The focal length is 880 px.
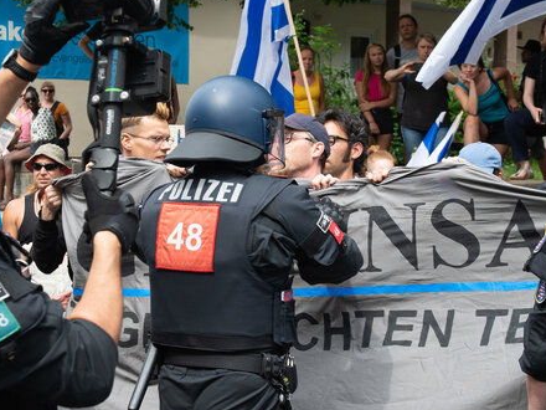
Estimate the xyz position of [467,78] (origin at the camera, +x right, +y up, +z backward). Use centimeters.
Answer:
(205, 133, -933)

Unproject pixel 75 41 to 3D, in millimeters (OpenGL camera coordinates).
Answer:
(-3268, 2694, -14507)

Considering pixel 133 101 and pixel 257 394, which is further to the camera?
pixel 257 394

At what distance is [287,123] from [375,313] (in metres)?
1.15

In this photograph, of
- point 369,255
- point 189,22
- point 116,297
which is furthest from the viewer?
point 189,22

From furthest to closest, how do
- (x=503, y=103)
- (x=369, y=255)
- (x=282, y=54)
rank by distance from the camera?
1. (x=503, y=103)
2. (x=282, y=54)
3. (x=369, y=255)

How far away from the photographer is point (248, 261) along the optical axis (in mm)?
3477

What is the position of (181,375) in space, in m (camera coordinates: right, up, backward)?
(-0.36, -0.68, -3.52)

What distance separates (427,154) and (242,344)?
10.3ft

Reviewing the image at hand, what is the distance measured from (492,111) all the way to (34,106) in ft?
24.9

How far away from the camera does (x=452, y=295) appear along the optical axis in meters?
4.45

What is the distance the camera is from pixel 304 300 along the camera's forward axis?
179 inches

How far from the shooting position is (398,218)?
179 inches

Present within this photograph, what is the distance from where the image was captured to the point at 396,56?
1028 centimetres

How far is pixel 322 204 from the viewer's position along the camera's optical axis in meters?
3.87

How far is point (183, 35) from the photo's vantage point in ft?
52.6

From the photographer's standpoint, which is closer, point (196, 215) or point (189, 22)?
point (196, 215)

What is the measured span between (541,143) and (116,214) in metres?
9.69

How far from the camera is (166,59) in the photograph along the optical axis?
251cm

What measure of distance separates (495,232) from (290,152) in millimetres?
1174

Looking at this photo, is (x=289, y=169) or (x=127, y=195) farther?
(x=289, y=169)

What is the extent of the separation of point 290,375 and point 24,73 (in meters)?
1.62

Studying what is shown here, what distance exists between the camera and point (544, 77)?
328 inches
